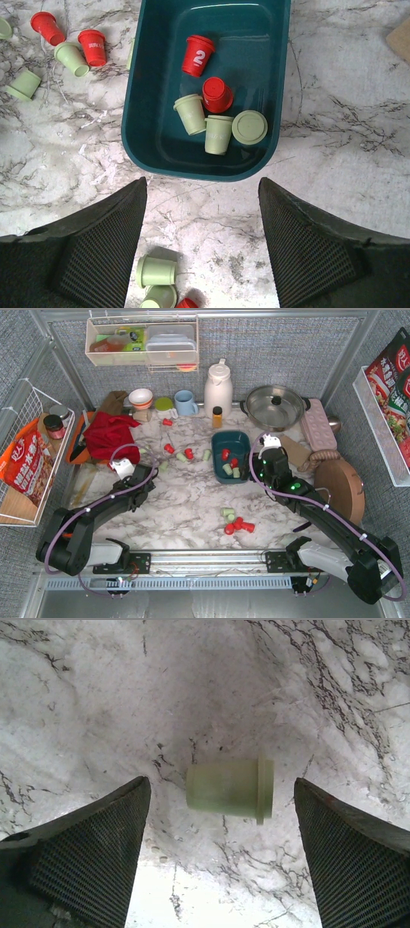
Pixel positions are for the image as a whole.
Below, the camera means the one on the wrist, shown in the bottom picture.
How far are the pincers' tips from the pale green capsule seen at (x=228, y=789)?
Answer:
That's about 1.4 cm.
